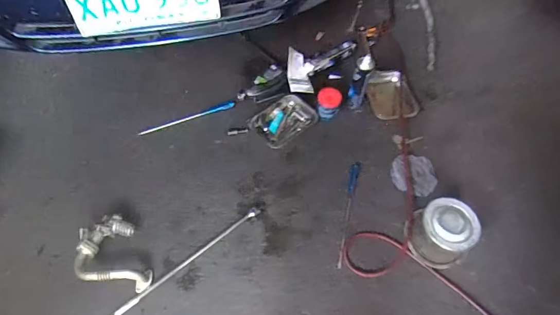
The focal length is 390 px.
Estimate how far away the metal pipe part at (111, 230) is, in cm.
123.6
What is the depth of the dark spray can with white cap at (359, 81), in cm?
151.0
